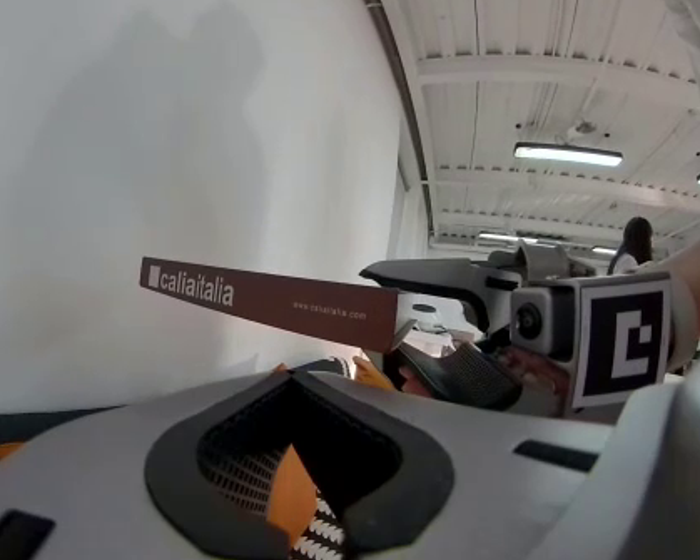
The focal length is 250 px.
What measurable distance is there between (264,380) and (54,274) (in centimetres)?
36.6

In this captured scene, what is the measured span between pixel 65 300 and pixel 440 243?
266.31 inches

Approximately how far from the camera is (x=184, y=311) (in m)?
0.419

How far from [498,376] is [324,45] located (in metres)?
1.127

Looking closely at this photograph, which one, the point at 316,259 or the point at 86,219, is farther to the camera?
the point at 316,259

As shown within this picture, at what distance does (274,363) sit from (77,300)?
0.591 metres

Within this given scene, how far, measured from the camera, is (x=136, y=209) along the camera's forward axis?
0.295 meters

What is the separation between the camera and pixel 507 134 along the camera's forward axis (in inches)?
97.65

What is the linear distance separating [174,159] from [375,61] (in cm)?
160.5

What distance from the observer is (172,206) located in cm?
35.7

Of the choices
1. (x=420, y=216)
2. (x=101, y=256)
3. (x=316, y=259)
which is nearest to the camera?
(x=101, y=256)

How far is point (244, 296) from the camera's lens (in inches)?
6.03

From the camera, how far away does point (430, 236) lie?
6.288 metres

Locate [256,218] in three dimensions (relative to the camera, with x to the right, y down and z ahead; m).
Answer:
(-0.224, -0.150, 0.570)

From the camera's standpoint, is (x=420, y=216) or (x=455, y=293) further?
(x=420, y=216)

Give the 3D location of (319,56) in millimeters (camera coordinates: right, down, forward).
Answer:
(-68, -813, 718)

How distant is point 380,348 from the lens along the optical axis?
127 mm

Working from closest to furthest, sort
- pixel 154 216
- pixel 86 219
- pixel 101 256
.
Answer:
pixel 86 219 → pixel 101 256 → pixel 154 216

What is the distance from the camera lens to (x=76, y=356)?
0.232 m

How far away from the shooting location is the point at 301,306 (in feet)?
0.460

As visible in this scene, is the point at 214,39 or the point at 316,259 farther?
the point at 316,259

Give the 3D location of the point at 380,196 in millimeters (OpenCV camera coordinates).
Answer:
(206, -534, 1603)

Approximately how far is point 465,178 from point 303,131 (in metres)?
3.457
